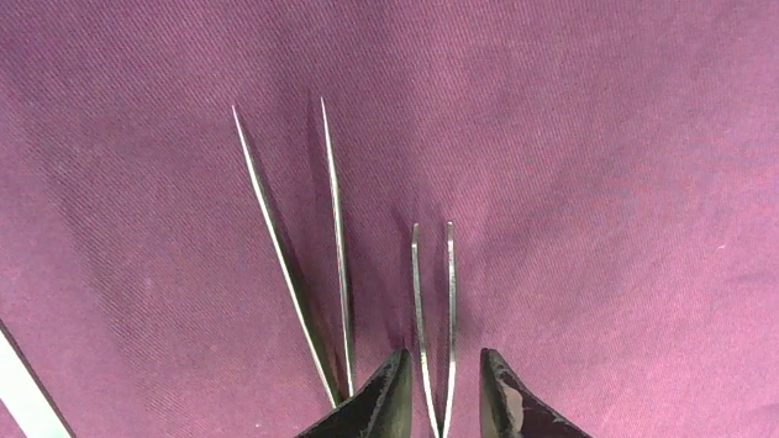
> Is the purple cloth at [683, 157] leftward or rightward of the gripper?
Right.
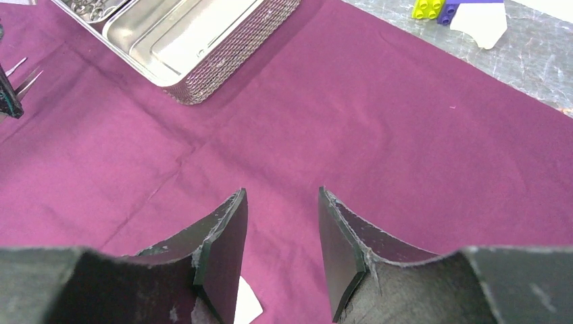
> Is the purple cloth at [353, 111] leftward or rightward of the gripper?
Right.
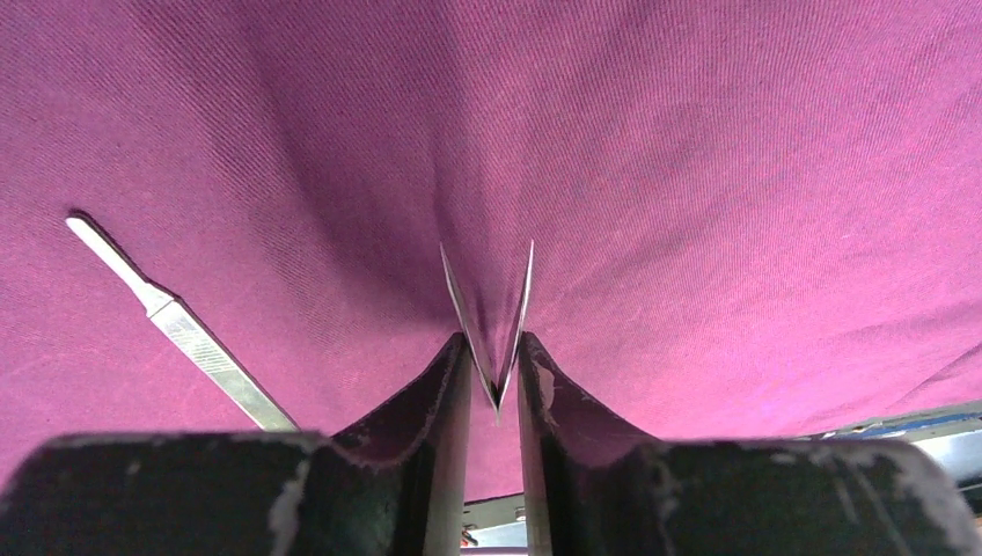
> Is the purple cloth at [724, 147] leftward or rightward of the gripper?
Right.
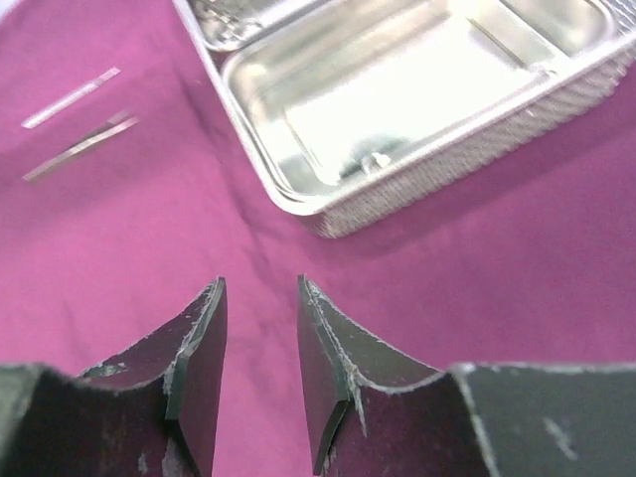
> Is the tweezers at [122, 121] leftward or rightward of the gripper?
Left.
